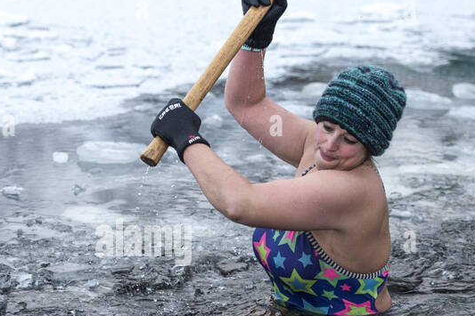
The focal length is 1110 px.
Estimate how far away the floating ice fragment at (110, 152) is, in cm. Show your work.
Opposite edges: (76, 151), (140, 153)
Actual span ≈ 32.5 cm
Span in the image = √((140 − 76)² + (153 − 151)²) = 64 px
Depth = focal length × actual span ÷ span in the image = 1110 × 32.5 ÷ 64 = 563.7 cm
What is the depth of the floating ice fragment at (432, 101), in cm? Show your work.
Opposite edges: (406, 98), (453, 102)
Actual span ≈ 28.2 cm
Span in the image = √((453 − 406)² + (102 − 98)²) = 47 px
Depth = focal length × actual span ÷ span in the image = 1110 × 28.2 ÷ 47 = 666.0 cm
